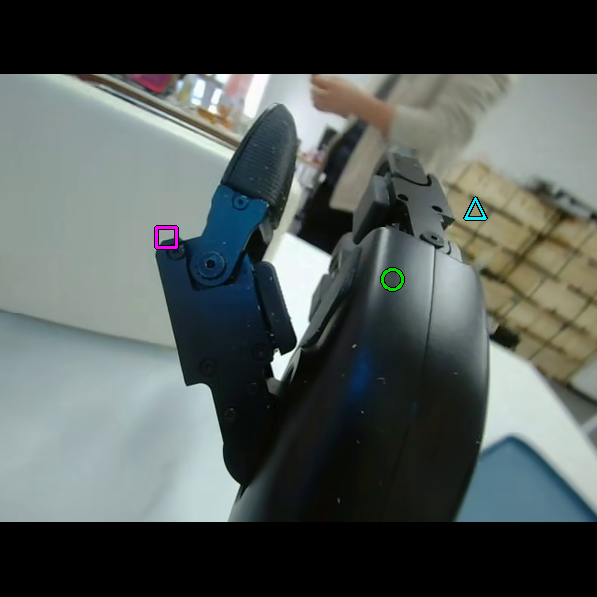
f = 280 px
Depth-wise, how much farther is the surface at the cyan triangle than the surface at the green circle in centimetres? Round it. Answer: 270
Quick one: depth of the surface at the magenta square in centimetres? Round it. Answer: 18
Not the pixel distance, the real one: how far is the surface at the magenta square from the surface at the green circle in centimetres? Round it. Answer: 15
